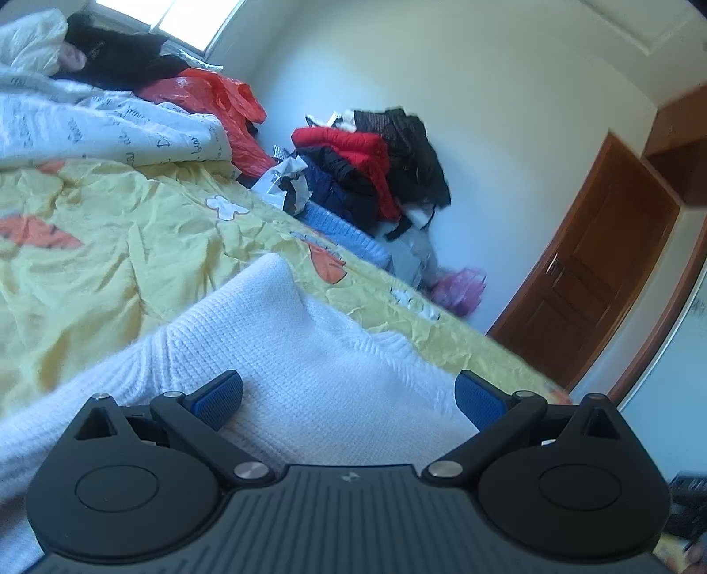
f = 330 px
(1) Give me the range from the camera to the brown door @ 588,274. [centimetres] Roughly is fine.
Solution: 191 cm
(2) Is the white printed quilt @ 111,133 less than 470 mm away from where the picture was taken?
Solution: yes
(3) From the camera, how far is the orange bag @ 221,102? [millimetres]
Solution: 698 mm
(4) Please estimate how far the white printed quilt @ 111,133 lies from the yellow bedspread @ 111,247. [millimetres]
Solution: 199 mm
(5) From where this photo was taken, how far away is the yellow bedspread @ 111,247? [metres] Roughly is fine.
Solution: 0.21 m
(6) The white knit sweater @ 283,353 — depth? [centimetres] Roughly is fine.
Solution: 21 cm
